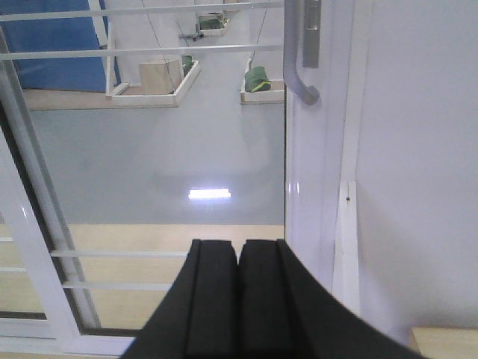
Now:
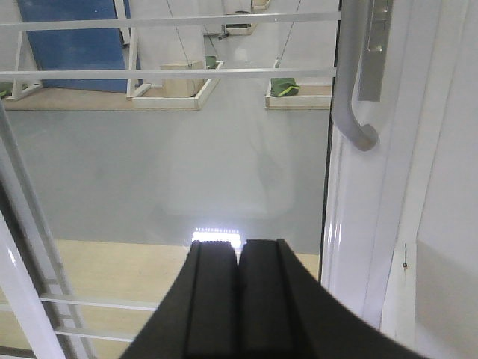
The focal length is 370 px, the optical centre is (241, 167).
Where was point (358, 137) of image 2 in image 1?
[304, 93]
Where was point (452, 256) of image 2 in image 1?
[383, 190]
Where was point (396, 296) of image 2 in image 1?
[342, 222]
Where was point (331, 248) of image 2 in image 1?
[291, 190]
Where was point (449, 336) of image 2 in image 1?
[389, 259]
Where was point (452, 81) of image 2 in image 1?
[369, 50]
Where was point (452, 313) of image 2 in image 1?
[389, 239]
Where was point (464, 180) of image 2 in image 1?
[386, 127]
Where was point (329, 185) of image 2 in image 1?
[286, 137]
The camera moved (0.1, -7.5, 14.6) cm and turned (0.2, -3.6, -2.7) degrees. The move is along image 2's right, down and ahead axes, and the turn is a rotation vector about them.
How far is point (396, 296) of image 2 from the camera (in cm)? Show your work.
Match in image 1: (342, 222)
Lens distortion: small
Without the rotation = (342, 222) rotated by (-0.2, 3.6, 2.7) degrees = (365, 230)
Shift in y = 230 − 296 = -66 px
Pixels from centre = 230 − 167 = 63 px
Depth = (focal length × move down − pixels from centre × move ahead) ÷ shift = (370 × (-7.5) − 63 × 14.6) ÷ (-66) = (-2775 − 919.8) ÷ (-66) = -3694.8 ÷ (-66) = 56.0 cm
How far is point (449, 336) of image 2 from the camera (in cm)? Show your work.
Match in image 1: (389, 259)
Lens distortion: small
Without the rotation = (389, 259) rotated by (-0.2, 3.6, 2.7) degrees = (412, 271)
Shift in y = 271 − 336 = -65 px
Pixels from centre = 271 − 167 = 104 px
Depth = (focal length × move down − pixels from centre × move ahead) ÷ shift = (370 × (-7.5) − 104 × 14.6) ÷ (-65) = (-2775 − 1518.4) ÷ (-65) = -4293.4 ÷ (-65) = 66.1 cm
